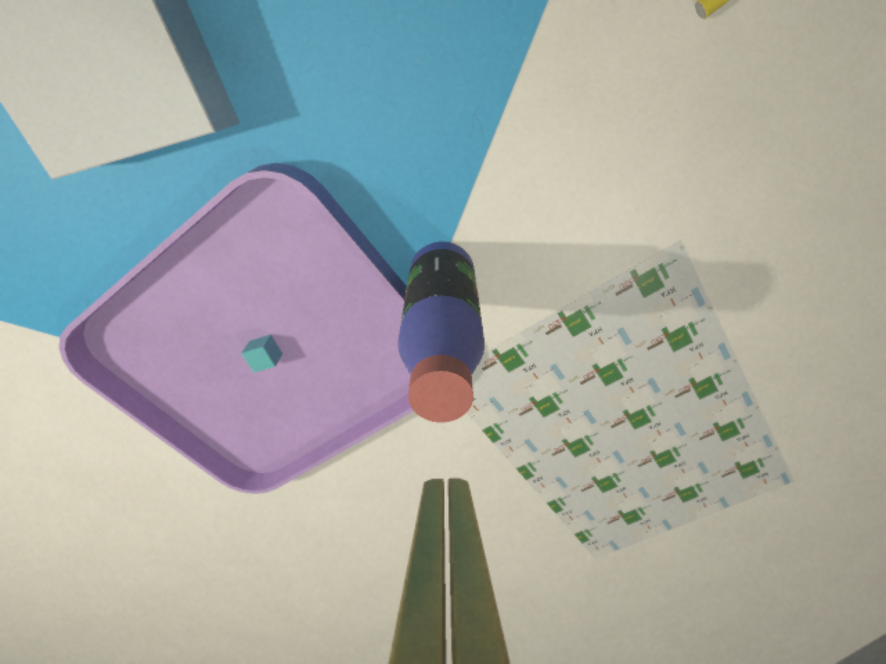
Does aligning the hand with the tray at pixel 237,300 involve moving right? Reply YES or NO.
NO
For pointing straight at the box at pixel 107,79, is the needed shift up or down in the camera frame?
up
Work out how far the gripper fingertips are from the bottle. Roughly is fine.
11 cm
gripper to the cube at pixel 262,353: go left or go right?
left
